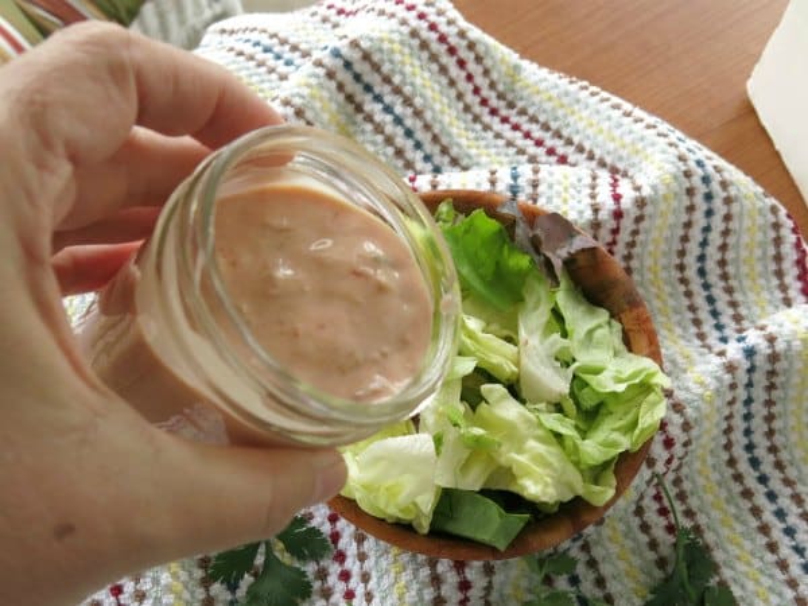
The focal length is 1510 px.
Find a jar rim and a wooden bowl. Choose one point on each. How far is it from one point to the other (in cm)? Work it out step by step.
Jar rim: pixel (407, 229), depth ≈ 44.6 cm
Wooden bowl: pixel (628, 465), depth ≈ 53.6 cm
Offset in the image plane ≈ 11.2 cm
Depth offset = 53.6 - 44.6 = 9.0 cm
Straight-line distance = √(offset in the image plane² + depth offset²) = √(11.2² + 9.0²) = 14.4 cm
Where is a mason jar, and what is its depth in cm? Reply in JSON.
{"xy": [209, 327], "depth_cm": 37.9}
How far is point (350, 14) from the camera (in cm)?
68.8
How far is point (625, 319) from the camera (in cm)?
56.9
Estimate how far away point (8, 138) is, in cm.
38.3
